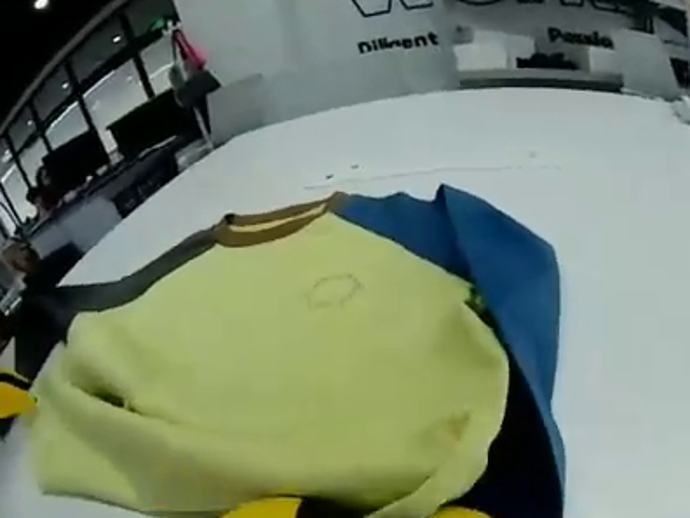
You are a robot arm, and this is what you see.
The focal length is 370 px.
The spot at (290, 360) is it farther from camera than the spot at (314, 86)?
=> No.
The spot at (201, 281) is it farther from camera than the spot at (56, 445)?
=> Yes.
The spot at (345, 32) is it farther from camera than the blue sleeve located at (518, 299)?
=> Yes.
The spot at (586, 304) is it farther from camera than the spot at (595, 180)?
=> No.
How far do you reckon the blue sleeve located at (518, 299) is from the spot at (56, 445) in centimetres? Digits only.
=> 29
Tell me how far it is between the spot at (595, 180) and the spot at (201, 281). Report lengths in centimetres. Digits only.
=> 37
